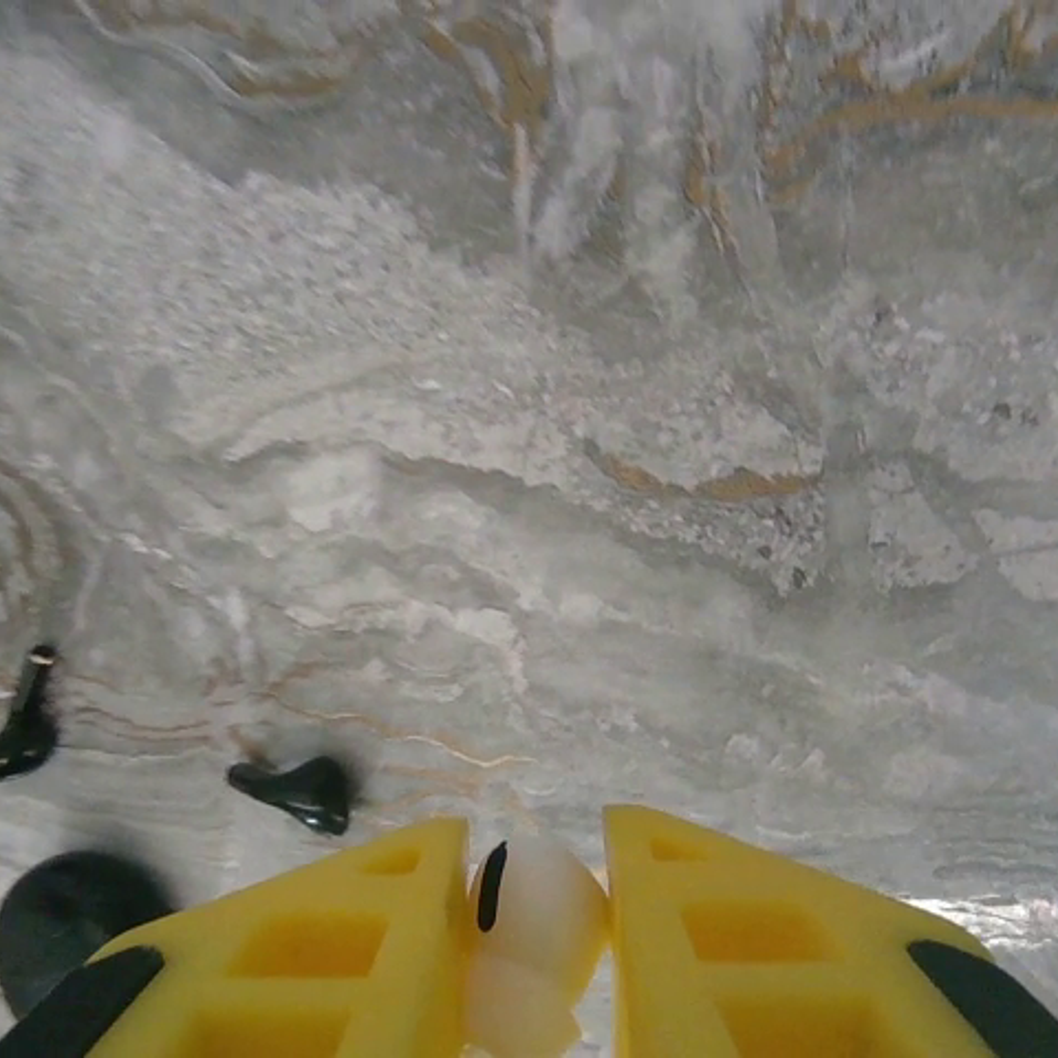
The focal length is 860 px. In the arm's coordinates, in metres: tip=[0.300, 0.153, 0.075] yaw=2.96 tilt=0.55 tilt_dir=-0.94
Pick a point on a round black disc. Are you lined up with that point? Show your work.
Round black disc: at (73, 922)
Where the gripper would land: (535, 855)
Error right in the image ≈ -0.135 m
Error up in the image ≈ -0.059 m
Image right, in the arm's axes = (cos(yaw), sin(yaw)) = (cos(2.96), sin(2.96)) = (-0.984, 0.181)
Image up, in the arm's axes = (-sin(yaw), cos(yaw)) = (-0.181, -0.984)
Move = error right × image right + error up × image up = -0.135 × (-0.984, 0.181) + (-0.059) × (-0.181, -0.984) = (0.144, 0.034) m
Target = tip + move = (0.300, 0.153) + (0.144, 0.034) = (0.444, 0.187) m
Distance to move = √(0.144² + 0.034²) = 0.148 m
Lined up (within 0.02 m)? 0.148 ≥ 0.02, so no
